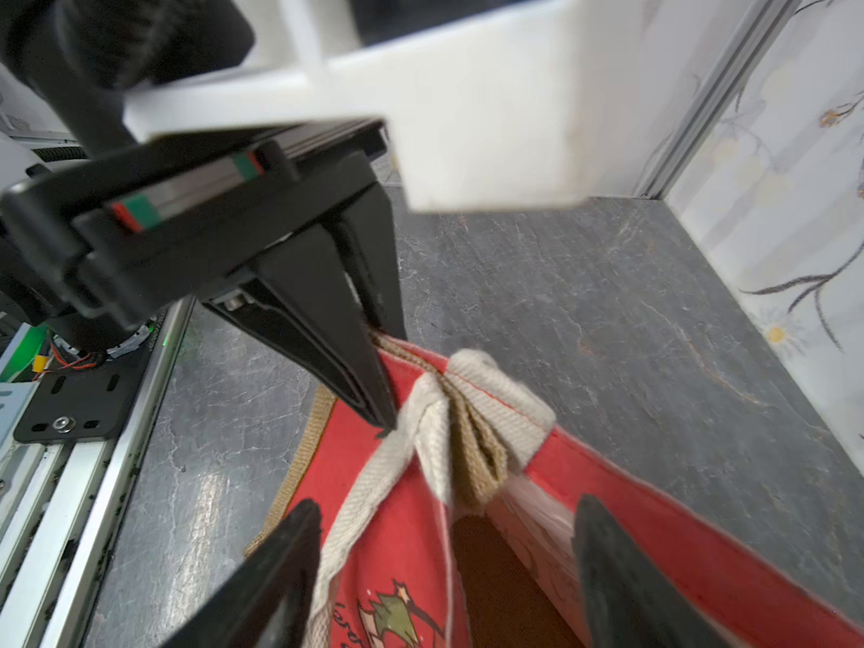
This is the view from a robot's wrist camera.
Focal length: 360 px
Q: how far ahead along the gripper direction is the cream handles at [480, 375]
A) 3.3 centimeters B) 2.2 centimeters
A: A
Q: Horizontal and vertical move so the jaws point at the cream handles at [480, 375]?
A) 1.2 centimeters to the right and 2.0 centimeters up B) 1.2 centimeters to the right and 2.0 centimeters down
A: A
